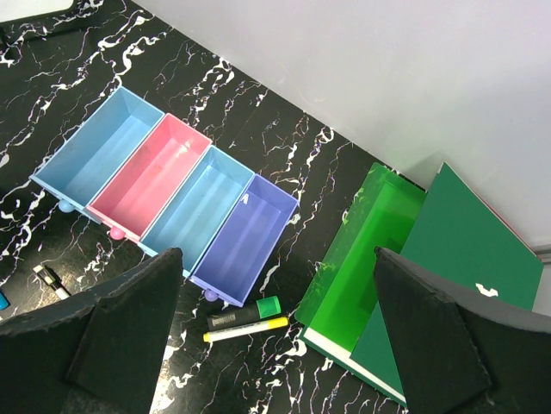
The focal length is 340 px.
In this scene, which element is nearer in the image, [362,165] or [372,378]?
[372,378]

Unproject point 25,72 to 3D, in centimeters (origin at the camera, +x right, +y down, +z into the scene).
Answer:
(-38.1, -20.7, 50.2)

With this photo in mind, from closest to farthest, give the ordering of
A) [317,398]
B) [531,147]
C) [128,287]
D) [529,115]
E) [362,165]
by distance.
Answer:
[128,287] → [529,115] → [531,147] → [317,398] → [362,165]

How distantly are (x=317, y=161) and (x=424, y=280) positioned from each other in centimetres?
50.1

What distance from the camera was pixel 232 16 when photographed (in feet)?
1.648

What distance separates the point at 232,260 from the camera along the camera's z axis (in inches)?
20.05

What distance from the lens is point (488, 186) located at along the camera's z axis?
0.548 m

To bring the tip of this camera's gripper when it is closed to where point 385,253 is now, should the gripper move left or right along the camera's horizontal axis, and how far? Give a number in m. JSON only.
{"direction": "right", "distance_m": 0.044}

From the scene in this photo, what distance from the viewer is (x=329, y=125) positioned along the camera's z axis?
0.610 meters

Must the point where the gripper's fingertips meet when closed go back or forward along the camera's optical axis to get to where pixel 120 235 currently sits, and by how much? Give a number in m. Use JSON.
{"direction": "forward", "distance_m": 0.286}

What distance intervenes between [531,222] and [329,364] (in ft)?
1.377

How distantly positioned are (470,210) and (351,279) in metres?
0.210

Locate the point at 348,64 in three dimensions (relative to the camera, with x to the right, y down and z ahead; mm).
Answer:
(98, -207, 474)

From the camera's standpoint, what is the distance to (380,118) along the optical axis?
0.536 meters

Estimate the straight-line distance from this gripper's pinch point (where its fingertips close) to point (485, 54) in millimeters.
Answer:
374

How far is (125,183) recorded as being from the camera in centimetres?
46.6

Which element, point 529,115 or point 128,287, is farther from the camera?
point 529,115

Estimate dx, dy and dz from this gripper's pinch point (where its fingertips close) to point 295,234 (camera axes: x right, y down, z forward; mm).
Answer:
(29, 19, 399)

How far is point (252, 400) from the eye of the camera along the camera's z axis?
1.546 ft

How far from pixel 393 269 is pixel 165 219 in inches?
15.94

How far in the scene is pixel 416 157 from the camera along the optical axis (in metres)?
0.574

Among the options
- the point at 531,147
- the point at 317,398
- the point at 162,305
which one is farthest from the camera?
the point at 317,398

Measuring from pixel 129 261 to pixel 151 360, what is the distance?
39.9 centimetres

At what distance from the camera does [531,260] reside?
0.558m

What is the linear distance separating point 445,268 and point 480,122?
205mm

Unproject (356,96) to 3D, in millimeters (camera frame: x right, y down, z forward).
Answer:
(120, -176, 519)

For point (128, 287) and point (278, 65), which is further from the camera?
point (278, 65)
